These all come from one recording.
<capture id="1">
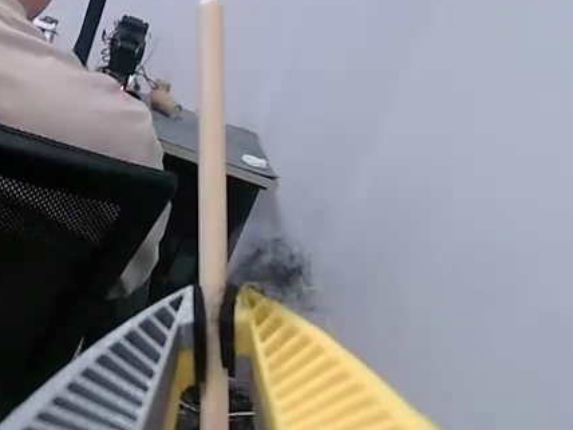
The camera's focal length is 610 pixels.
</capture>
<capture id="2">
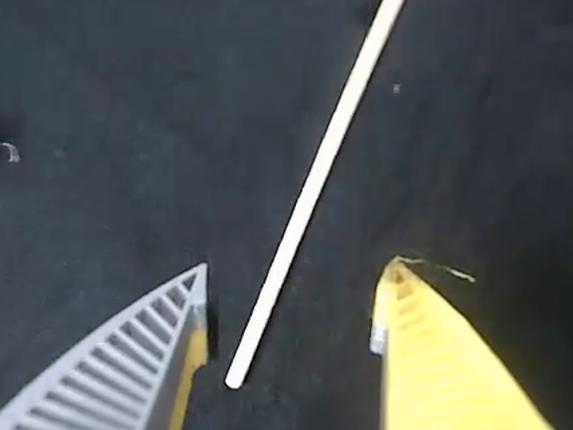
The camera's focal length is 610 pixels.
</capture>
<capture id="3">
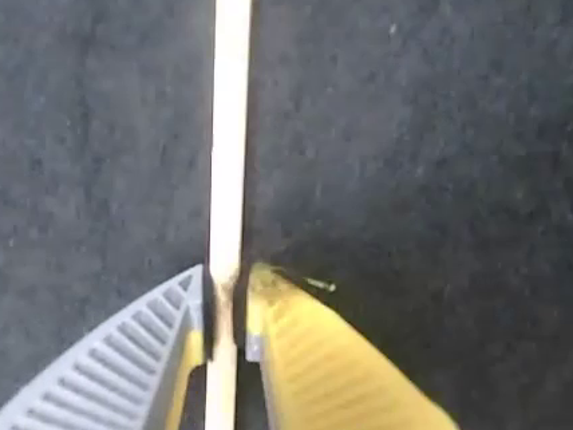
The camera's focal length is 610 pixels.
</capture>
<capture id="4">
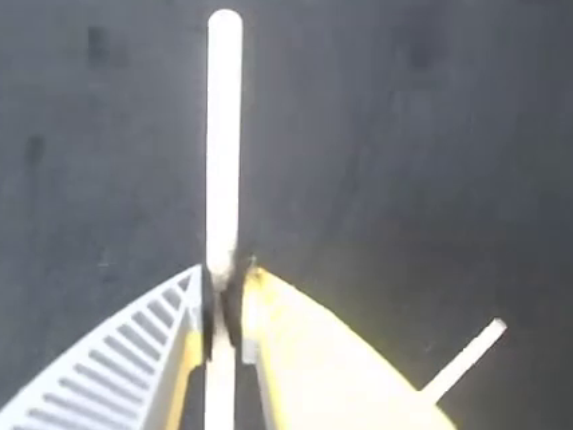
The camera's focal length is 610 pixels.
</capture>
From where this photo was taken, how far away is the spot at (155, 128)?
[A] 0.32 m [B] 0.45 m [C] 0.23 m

[C]

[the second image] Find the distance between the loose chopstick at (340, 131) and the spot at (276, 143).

0.02 m.

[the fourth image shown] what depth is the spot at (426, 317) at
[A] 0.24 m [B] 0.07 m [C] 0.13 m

[A]

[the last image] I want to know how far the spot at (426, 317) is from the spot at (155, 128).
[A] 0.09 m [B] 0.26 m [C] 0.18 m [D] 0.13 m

[D]

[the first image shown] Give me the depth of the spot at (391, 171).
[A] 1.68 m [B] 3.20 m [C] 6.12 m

[A]

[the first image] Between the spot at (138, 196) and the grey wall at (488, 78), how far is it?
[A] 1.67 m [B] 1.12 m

[B]

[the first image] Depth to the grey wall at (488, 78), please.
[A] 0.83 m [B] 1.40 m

[B]

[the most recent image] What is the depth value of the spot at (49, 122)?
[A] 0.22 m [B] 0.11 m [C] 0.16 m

[A]

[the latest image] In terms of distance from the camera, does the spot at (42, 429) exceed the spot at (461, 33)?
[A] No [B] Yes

[A]

